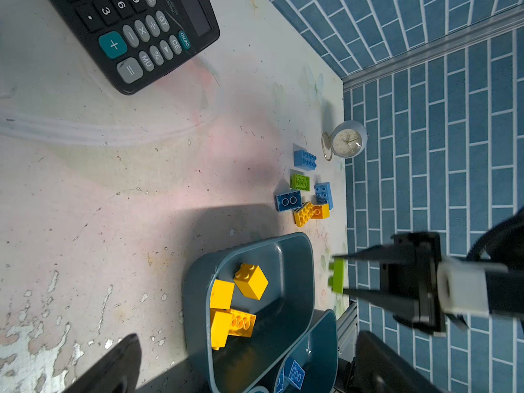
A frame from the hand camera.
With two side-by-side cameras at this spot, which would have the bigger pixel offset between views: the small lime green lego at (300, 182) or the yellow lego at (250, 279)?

The yellow lego

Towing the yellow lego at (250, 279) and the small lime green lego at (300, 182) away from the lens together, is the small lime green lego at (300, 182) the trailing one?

No

